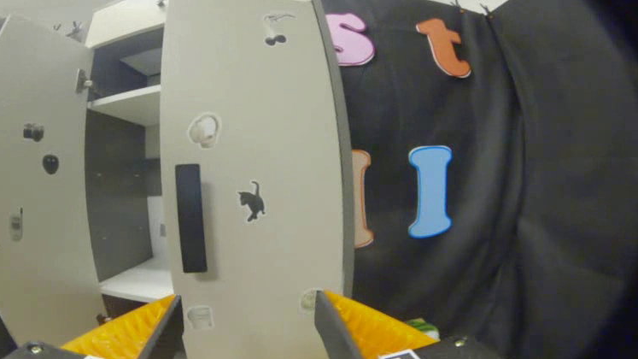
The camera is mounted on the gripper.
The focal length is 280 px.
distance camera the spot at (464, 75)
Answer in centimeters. It's about 83.3cm away.
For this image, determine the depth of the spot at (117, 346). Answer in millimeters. Around 68mm.
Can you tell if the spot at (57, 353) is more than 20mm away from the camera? yes
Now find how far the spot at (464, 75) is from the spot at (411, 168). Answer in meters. Roughly 0.454m in a straight line.
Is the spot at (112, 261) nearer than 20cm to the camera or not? no
